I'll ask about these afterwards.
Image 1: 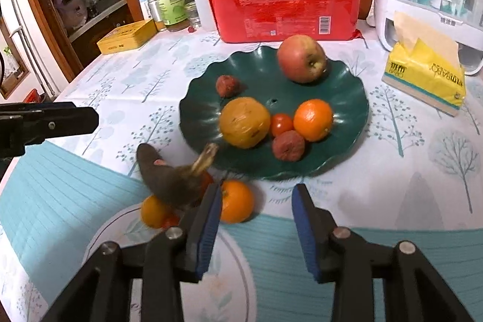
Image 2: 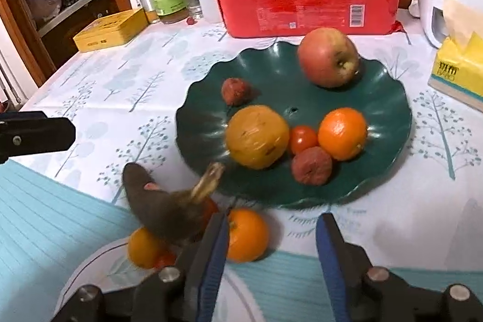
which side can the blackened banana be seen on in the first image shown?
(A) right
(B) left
(B)
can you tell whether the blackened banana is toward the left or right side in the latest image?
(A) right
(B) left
(B)
